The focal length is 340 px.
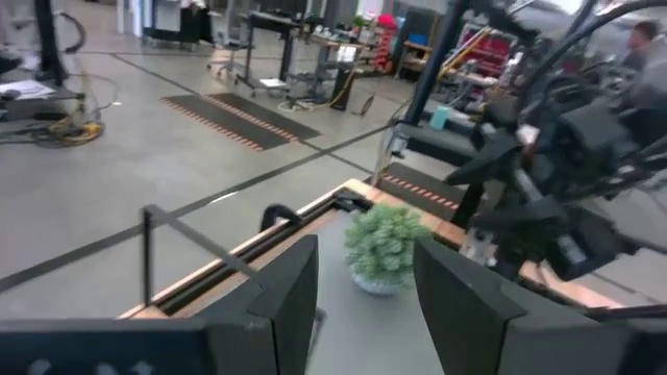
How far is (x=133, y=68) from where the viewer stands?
4056 mm

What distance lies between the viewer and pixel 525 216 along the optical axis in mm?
298

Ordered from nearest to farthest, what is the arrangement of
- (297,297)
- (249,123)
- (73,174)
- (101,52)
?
1. (297,297)
2. (73,174)
3. (249,123)
4. (101,52)

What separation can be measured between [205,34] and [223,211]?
393.7 cm

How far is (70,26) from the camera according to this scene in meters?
3.162

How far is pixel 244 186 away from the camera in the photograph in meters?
2.328

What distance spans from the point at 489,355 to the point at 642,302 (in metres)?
2.980

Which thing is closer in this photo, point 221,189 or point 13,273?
point 13,273

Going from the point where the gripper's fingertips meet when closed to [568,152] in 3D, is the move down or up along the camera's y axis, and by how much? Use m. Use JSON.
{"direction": "up", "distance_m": 0.054}

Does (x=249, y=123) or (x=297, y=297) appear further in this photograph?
(x=249, y=123)

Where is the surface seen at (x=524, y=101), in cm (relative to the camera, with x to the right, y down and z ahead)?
(20.2, -9.6, 36.0)

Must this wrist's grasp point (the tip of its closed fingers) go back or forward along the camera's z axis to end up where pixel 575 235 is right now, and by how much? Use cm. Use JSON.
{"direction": "forward", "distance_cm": 18.1}

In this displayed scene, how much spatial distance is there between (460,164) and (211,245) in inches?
31.17

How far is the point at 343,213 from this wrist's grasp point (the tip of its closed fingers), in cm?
62.8

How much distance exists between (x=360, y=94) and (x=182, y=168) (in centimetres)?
351.0

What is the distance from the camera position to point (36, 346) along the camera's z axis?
3.6 cm

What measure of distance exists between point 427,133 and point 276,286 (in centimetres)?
94.0

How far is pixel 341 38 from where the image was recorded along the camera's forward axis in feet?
15.232

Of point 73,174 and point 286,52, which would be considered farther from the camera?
point 286,52

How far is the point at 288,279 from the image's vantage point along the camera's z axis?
74mm

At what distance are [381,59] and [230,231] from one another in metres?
4.476

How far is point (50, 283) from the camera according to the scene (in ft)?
4.442

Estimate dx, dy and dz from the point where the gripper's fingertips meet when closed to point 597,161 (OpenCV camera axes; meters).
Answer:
(0.205, -0.043, 0.165)

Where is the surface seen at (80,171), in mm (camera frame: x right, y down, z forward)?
(-1571, -119, 2052)

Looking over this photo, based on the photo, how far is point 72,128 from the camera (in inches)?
95.84

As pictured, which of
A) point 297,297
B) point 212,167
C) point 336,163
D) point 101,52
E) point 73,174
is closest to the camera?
point 297,297

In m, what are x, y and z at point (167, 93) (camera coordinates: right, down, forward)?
(-1.809, -1.042, 3.586)
